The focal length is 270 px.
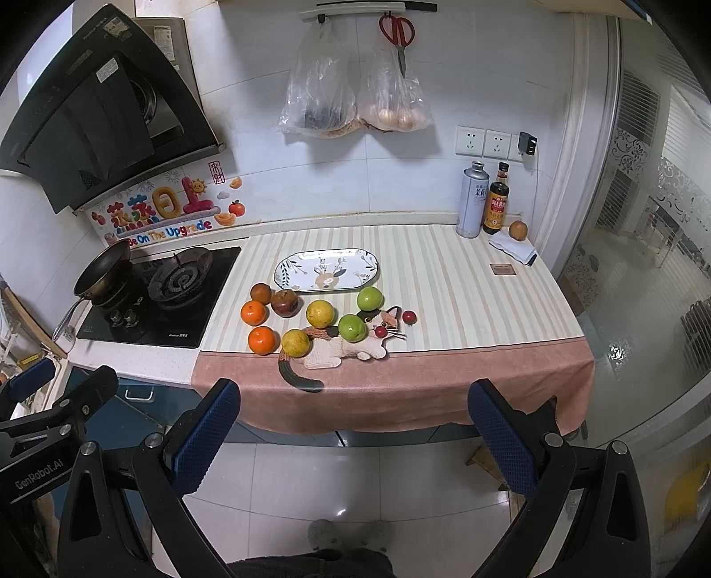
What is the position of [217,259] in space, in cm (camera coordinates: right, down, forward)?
(-46.0, -14.2, 83.6)

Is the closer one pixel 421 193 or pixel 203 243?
pixel 421 193

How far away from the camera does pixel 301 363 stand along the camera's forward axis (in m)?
0.566

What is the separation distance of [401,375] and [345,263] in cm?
35.8

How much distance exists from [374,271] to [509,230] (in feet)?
1.679

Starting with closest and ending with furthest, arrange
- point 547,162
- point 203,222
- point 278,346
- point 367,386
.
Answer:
point 367,386 → point 278,346 → point 547,162 → point 203,222

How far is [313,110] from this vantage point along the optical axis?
510 millimetres

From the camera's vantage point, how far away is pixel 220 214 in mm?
848

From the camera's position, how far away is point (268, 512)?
0.916 m

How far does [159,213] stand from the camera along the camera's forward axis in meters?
0.814

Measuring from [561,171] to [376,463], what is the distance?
132.3 centimetres

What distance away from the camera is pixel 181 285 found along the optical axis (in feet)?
2.430

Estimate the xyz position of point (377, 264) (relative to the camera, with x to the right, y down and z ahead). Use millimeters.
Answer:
(63, -98, 716)

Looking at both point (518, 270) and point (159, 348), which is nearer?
point (159, 348)

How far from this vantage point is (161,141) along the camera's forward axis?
0.537 m

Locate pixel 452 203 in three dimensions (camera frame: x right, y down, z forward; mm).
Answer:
(321, -321, 821)

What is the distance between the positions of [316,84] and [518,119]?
0.579 meters

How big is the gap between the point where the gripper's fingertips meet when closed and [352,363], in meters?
0.437

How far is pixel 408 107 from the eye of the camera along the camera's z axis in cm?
51.8

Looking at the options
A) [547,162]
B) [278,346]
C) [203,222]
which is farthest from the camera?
[203,222]

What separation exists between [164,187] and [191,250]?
263mm

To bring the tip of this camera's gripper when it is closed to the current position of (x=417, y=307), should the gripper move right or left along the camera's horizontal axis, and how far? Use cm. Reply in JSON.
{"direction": "right", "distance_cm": 14.8}

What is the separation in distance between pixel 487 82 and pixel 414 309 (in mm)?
663

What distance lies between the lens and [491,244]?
0.784 m

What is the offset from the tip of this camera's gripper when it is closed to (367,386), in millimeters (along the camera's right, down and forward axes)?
(26, 129, 391)

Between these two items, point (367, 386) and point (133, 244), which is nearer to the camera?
point (367, 386)

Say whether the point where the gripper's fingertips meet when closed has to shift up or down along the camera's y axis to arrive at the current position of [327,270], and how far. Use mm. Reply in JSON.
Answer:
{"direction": "up", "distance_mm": 120}
